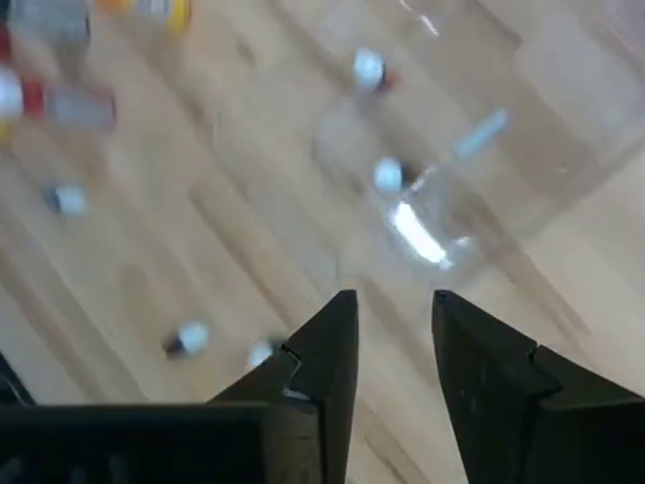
Q: Tell me how far into the scene point (386, 254) sits, measured from the camera. Report lengths in cm.
A: 34 cm.
Q: closest to cam between point (317, 231) and point (167, 338)?
A: Point (317, 231).
Q: Checking: how far is point (642, 381) from my camera right now in cm?
A: 27 cm.
Q: Which has more distance from the camera: point (448, 335) or point (2, 287)?
A: Point (2, 287).
